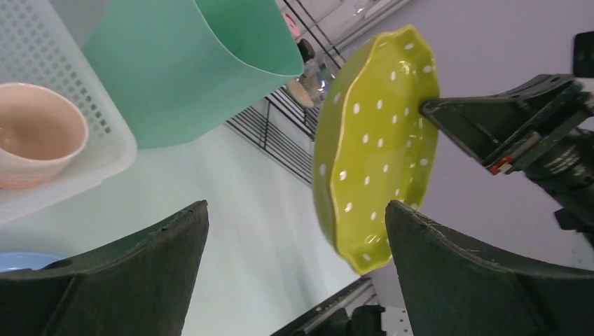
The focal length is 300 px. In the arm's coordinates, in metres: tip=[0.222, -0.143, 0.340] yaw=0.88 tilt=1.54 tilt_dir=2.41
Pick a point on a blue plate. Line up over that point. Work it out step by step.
Blue plate: at (15, 260)
Where the gripper would land: (59, 309)
Error right in the image ≈ -0.059 m
Error up in the image ≈ 0.033 m
Image right, in the arm's axes = (cos(yaw), sin(yaw)) = (cos(0.88), sin(0.88)) = (0.637, 0.771)
Image up, in the arm's axes = (-sin(yaw), cos(yaw)) = (-0.771, 0.637)
Move = error right × image right + error up × image up = -0.059 × (0.637, 0.771) + 0.033 × (-0.771, 0.637) = (-0.063, -0.024) m
Goal = tip + move = (0.222, -0.143) + (-0.063, -0.024) = (0.159, -0.167) m
Distance to move = √((-0.063)² + (-0.024)²) = 0.067 m
Already lined up (within 0.02 m)? 0.067 ≥ 0.02, so no
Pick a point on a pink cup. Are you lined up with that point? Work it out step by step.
Pink cup: at (44, 129)
Where the gripper would land: (59, 309)
Error right in the image ≈ -0.102 m
Error up in the image ≈ 0.170 m
Image right, in the arm's axes = (cos(yaw), sin(yaw)) = (cos(0.88), sin(0.88)) = (0.637, 0.771)
Image up, in the arm's axes = (-sin(yaw), cos(yaw)) = (-0.771, 0.637)
Move = error right × image right + error up × image up = -0.102 × (0.637, 0.771) + 0.170 × (-0.771, 0.637) = (-0.196, 0.030) m
Goal = tip + move = (0.222, -0.143) + (-0.196, 0.030) = (0.026, -0.113) m
Distance to move = √((-0.196)² + 0.030²) = 0.198 m
Lined up (within 0.02 m)? 0.198 ≥ 0.02, so no
